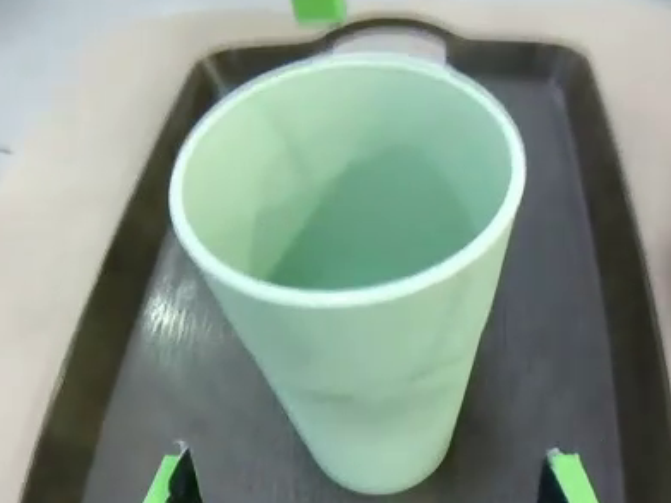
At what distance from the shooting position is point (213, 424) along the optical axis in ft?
0.901

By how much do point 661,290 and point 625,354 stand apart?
5.1 centimetres

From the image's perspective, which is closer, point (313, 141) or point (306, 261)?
point (313, 141)

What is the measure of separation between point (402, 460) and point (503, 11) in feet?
1.351

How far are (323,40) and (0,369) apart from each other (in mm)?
322

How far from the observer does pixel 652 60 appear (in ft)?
1.391

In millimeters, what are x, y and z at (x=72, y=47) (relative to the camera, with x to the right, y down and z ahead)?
(-1101, -864, 2365)

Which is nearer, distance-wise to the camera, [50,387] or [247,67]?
[50,387]

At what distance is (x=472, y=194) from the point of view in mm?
178

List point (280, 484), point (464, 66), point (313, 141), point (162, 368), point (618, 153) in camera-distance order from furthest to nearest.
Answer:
point (464, 66)
point (618, 153)
point (162, 368)
point (280, 484)
point (313, 141)

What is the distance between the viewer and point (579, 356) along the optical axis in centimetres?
27.1

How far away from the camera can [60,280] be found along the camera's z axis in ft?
1.163

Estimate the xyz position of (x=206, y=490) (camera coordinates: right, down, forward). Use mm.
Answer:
(-57, 103, 254)

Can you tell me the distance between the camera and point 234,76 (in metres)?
0.448

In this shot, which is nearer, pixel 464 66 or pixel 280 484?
pixel 280 484

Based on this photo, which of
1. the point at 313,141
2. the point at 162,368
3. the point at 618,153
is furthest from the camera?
the point at 618,153

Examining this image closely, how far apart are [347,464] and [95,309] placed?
0.166 metres

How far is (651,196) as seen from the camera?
33.3cm

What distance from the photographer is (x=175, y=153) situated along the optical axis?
1.294 feet

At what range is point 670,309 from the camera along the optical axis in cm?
28.4

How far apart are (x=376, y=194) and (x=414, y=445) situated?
8.4 cm

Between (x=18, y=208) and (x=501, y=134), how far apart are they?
0.370 meters

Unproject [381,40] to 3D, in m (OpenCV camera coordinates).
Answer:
(0.035, -0.164, 0.463)
